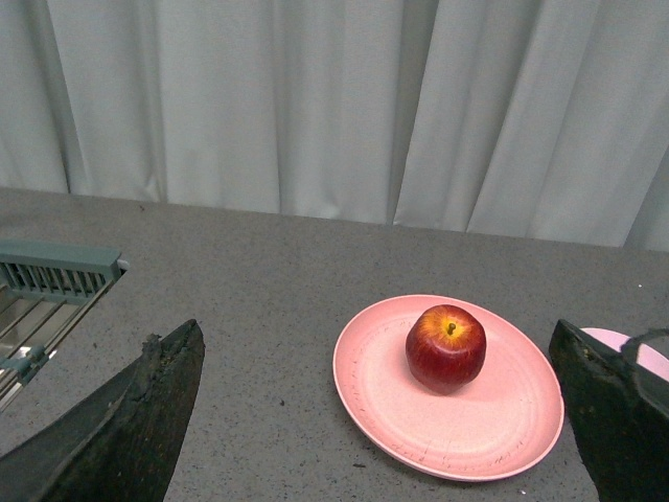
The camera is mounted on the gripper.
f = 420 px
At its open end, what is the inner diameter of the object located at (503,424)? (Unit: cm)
21.9 centimeters

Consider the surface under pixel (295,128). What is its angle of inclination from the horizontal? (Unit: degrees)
87°

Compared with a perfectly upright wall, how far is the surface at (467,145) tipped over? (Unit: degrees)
1°

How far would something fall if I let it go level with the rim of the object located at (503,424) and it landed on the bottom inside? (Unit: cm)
2.4 centimeters

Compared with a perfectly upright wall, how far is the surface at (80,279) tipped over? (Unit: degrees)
1°

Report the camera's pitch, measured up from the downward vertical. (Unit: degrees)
57°

